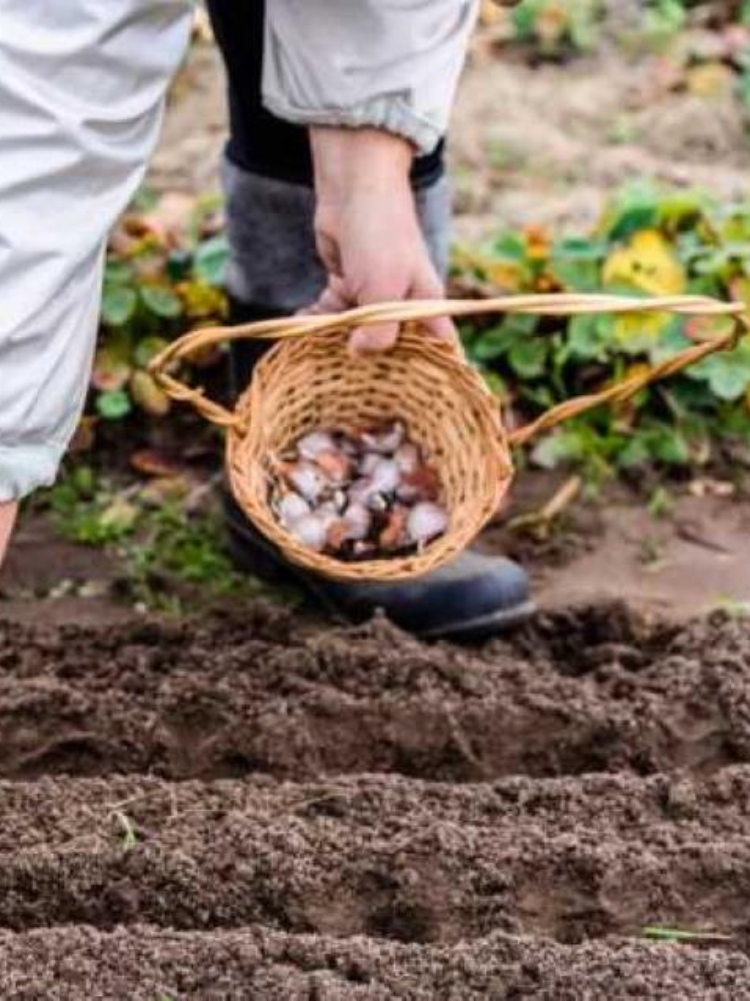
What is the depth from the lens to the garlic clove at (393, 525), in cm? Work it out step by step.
Edge pixels: (406, 508), (386, 551)
True size parallel to the image plane ≈ 5.7 cm
Apparent size = sqrt((406 - 386)^2 + (551 - 508)^2) = 47 px
Focal length ≈ 2180 px
Distance from the camera = focal length * true size / apparent size = 2180 * 5.7 / 47 = 264.4 cm
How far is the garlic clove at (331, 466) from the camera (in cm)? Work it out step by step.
Edge pixels: (316, 464), (351, 464)
True size parallel to the image plane ≈ 4.3 cm
Apparent size = 351 - 316 = 35 px
Distance from the camera = focal length * true size / apparent size = 2180 * 4.3 / 35 = 267.8 cm
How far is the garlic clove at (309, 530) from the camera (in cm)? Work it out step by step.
Edge pixels: (285, 526), (329, 526)
True size parallel to the image plane ≈ 5.2 cm
Apparent size = 329 - 285 = 44 px
Distance from the camera = focal length * true size / apparent size = 2180 * 5.2 / 44 = 257.6 cm
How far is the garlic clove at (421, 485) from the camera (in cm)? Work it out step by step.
Edge pixels: (395, 490), (440, 490)
True size parallel to the image plane ≈ 5.5 cm
Apparent size = 440 - 395 = 45 px
Distance from the camera = focal length * true size / apparent size = 2180 * 5.5 / 45 = 266.4 cm
